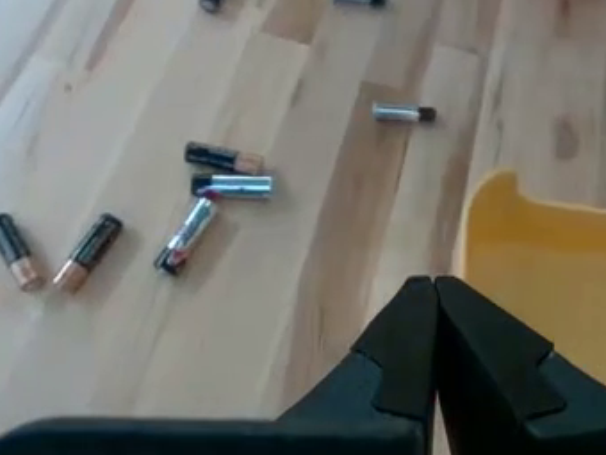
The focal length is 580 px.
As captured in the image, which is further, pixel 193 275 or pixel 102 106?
pixel 102 106

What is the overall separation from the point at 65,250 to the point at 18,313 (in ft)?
0.136

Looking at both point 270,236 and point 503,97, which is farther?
point 503,97

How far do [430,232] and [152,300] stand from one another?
6.75 inches

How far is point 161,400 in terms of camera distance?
1.079 ft

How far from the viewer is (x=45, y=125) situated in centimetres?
39.8

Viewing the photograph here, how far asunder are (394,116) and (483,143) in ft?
0.213

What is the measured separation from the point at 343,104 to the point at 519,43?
0.150 m

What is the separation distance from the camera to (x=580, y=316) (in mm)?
338

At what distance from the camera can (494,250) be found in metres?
0.351

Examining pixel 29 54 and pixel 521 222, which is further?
pixel 29 54

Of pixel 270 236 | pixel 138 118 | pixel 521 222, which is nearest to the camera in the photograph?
pixel 521 222

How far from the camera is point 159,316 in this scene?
0.346m

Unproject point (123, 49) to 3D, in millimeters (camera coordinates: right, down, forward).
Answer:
(-124, -126, 421)

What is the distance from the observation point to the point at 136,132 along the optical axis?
0.394 m

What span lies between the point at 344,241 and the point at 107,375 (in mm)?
152

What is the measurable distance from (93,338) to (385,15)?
0.984 feet

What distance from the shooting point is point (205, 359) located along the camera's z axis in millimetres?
337

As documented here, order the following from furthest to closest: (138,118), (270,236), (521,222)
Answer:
(138,118), (270,236), (521,222)

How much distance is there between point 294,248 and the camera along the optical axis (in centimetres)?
36.0

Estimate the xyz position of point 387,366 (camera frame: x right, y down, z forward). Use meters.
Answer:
(0.010, 0.017, 0.069)

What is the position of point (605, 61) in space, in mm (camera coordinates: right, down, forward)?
(233, -129, 413)

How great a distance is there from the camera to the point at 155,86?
0.409m
